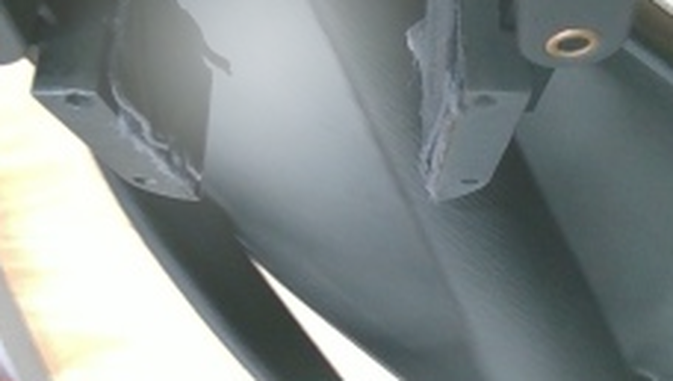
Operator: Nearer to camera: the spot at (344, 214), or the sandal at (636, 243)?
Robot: The sandal at (636, 243)
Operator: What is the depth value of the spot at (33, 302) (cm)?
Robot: 25.3 centimetres
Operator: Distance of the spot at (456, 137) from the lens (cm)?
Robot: 8.4 centimetres
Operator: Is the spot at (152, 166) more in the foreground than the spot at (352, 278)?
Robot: Yep
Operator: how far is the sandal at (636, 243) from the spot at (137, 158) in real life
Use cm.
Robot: 12.3 centimetres
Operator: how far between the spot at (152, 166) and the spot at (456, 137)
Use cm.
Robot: 4.5 centimetres
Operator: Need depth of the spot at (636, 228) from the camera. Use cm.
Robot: 15.5 centimetres
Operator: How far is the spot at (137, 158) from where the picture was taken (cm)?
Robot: 9.4 centimetres
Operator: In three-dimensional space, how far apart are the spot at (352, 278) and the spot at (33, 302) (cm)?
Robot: 13.4 centimetres
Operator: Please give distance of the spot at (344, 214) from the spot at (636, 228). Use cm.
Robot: 7.9 centimetres
